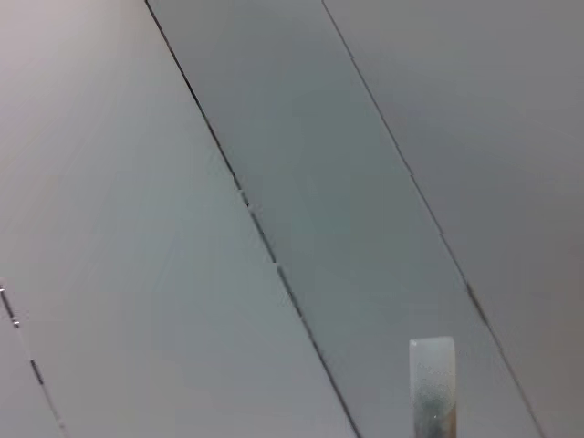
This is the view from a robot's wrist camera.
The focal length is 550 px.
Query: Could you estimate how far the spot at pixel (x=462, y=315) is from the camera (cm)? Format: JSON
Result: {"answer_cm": 62.5}
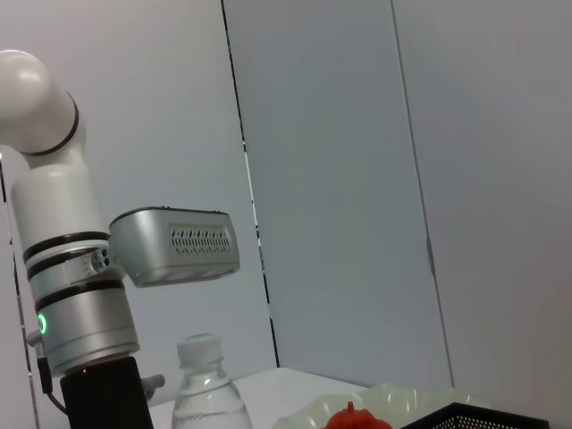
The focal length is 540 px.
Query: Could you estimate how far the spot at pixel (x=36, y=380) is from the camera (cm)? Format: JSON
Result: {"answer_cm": 82.1}
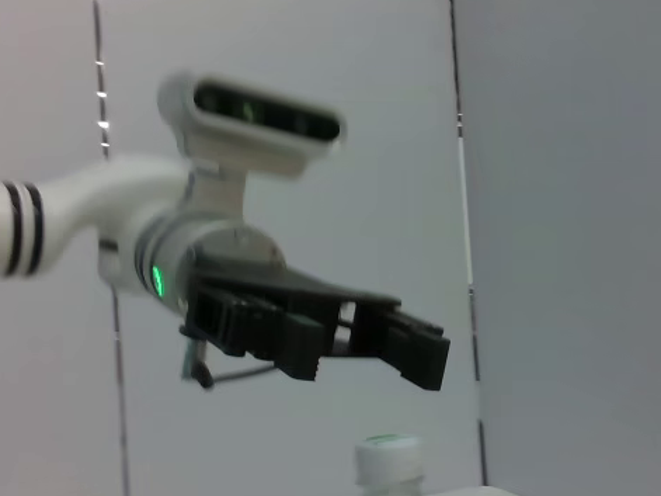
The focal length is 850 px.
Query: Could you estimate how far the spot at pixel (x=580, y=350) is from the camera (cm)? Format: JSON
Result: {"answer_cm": 82.1}
